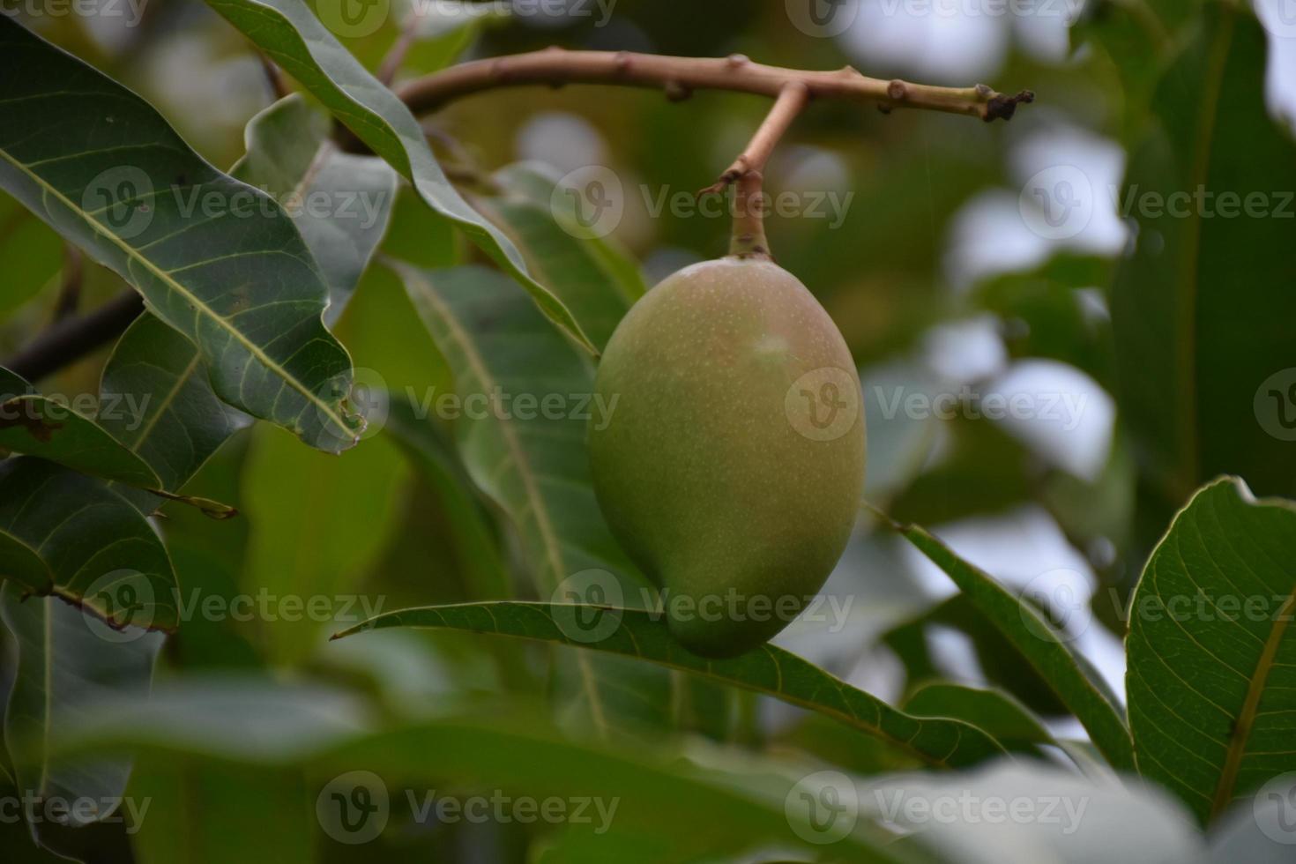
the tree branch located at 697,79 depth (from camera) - 52.2cm
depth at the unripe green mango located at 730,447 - 45.5cm
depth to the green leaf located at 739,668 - 51.3cm
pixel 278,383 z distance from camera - 46.9cm
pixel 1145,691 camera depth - 49.2cm
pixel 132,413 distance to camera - 48.9cm
